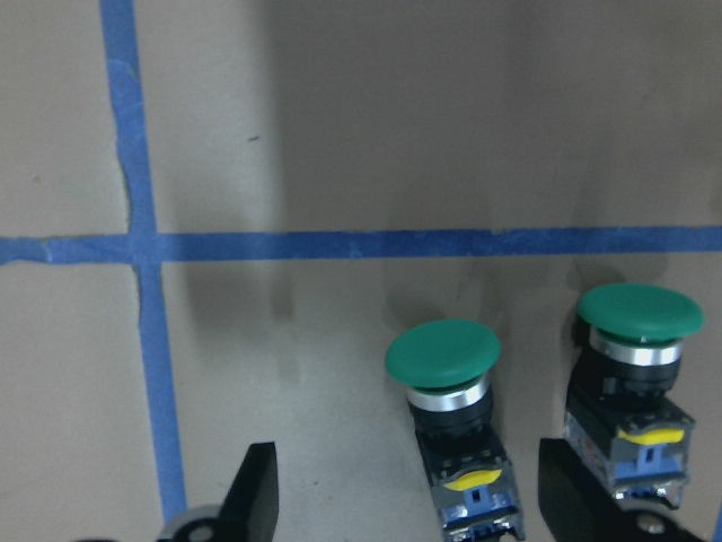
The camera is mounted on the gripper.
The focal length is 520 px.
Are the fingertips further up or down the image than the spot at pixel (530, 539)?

In the image, the fingertips appear further up.

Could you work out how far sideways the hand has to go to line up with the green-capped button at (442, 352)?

Just about 0.5 inches right.

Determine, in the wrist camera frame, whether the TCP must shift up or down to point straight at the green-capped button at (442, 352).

Up, toward the green-capped button at (442, 352).

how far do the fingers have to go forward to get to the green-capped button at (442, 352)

Approximately 0.6 inches.

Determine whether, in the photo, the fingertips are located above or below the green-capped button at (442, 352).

The fingertips appear below the green-capped button at (442, 352) in the photo.

